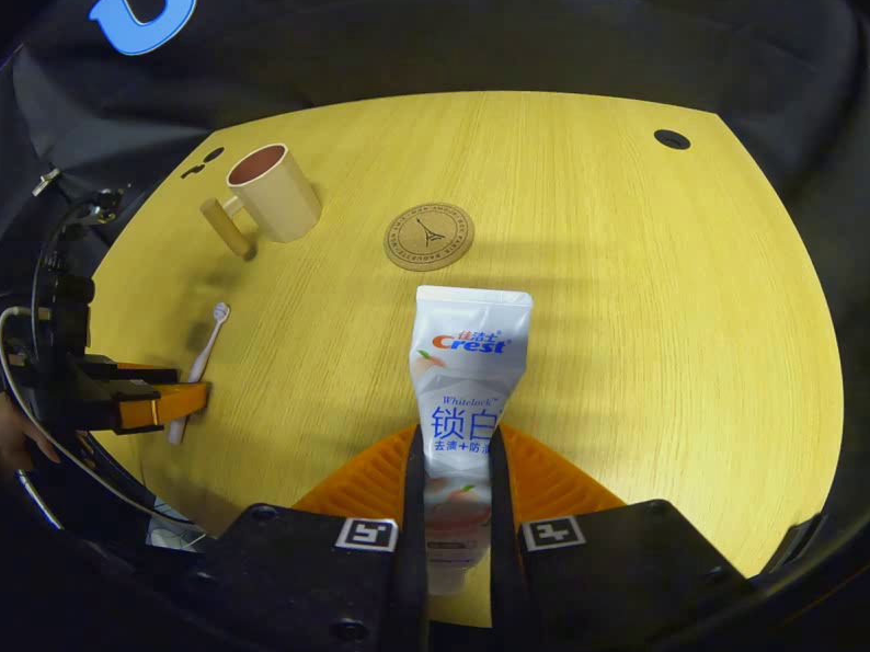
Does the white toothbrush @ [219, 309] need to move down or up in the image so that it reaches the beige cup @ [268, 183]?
up

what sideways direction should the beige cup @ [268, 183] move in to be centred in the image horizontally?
right

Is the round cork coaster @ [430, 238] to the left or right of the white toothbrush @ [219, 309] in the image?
right

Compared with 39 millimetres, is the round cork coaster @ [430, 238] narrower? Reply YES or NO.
NO

